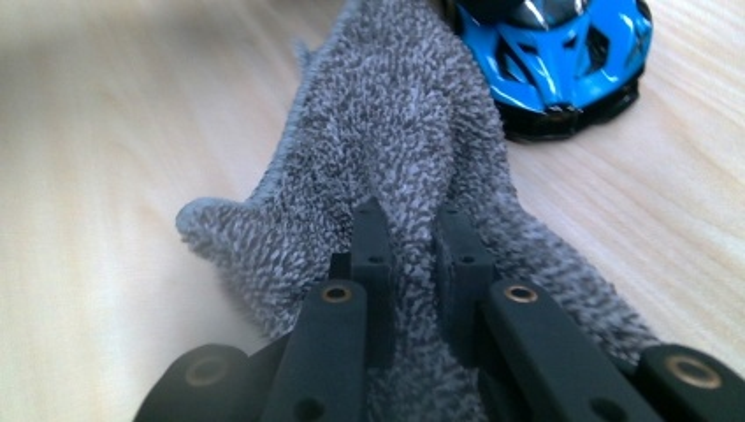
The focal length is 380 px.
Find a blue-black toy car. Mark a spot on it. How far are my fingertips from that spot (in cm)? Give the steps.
Where the fingertips would meet: pixel (401, 240), depth ≈ 11.2 cm
Blue-black toy car: pixel (559, 50), depth ≈ 12.9 cm
Forward = object depth - fingertip depth = 12.9 - 11.2 = 1.7 cm
Right of the fingertips ≈ 5.5 cm
Down from the fingertips ≈ -6.3 cm
Distance = √(forward² + right² + down²) = √(1.7² + 5.5² + (-6.3)²) = 8.5 cm
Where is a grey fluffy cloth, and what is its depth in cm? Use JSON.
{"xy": [394, 138], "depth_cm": 9.5}
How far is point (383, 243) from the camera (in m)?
0.079
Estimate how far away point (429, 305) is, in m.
0.081
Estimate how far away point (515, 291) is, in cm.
7.0
